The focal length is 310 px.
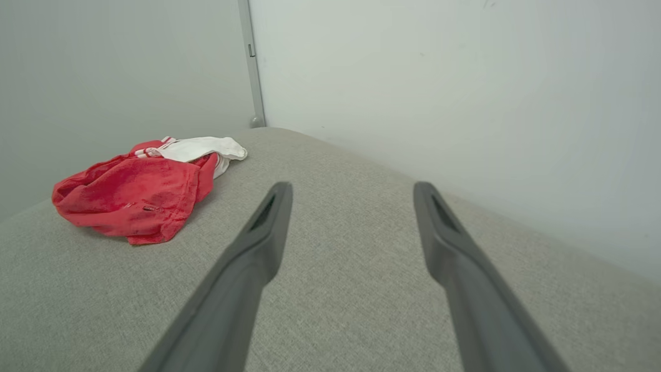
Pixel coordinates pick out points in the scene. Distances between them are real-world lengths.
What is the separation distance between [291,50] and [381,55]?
0.949ft

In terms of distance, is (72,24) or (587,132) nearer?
(587,132)

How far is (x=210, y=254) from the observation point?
0.331 metres

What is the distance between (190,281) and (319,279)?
12.5 centimetres

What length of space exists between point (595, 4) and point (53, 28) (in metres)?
0.919

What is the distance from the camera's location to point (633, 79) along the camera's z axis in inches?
14.14

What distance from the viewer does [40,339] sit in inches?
10.64

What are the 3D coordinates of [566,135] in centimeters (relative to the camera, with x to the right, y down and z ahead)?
(36.2, -7.7, 43.7)

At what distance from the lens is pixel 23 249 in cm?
36.1

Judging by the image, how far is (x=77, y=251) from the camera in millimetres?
351

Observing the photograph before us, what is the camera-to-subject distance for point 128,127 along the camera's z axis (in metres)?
0.748

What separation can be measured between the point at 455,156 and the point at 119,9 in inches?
30.27

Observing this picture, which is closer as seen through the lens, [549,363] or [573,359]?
[549,363]

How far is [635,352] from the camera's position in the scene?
0.233 m

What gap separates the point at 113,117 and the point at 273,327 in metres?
0.703

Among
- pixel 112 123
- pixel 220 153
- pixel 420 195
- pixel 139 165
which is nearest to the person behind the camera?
pixel 420 195

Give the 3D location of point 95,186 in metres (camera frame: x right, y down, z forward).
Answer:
(-0.269, 0.001, 0.358)

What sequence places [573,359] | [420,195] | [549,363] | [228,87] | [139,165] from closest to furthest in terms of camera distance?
[549,363], [420,195], [573,359], [139,165], [228,87]

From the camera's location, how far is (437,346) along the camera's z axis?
0.242 meters

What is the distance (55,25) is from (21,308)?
56.6 cm

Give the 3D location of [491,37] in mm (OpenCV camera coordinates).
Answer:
(258, -239, 460)

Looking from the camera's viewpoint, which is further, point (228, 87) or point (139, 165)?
point (228, 87)

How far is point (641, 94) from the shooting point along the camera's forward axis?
0.359 meters
